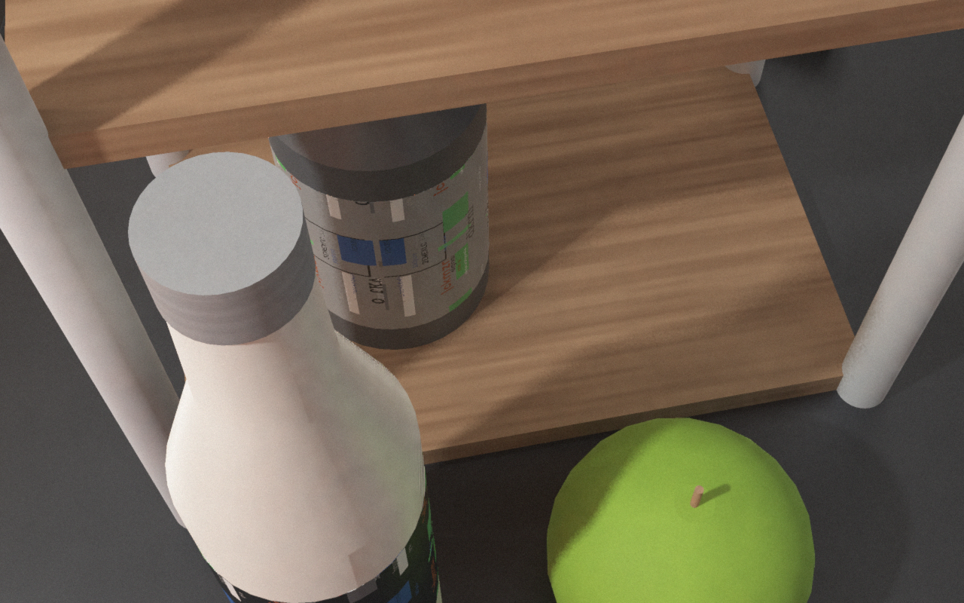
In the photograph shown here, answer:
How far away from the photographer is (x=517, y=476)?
1.437ft

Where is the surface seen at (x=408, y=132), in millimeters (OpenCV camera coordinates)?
(-21, -49, 359)

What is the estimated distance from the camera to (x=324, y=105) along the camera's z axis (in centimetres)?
27.1

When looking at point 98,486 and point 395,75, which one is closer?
point 395,75

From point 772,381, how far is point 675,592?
122 millimetres

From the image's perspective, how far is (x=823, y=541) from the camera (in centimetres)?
42.4

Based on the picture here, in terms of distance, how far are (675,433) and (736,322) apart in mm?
98

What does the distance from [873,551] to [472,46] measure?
24.4 cm

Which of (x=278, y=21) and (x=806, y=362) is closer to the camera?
(x=278, y=21)

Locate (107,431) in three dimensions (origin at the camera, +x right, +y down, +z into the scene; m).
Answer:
(-0.135, 0.047, 0.449)

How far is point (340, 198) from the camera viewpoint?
37.5cm

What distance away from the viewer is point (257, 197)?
217 mm

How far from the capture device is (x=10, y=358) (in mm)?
465

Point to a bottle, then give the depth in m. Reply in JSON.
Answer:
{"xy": [278, 401], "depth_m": 0.241}

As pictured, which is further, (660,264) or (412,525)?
(660,264)

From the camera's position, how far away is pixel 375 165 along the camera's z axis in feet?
1.184

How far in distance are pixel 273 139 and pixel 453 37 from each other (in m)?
0.113

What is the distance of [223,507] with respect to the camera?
10.59 inches
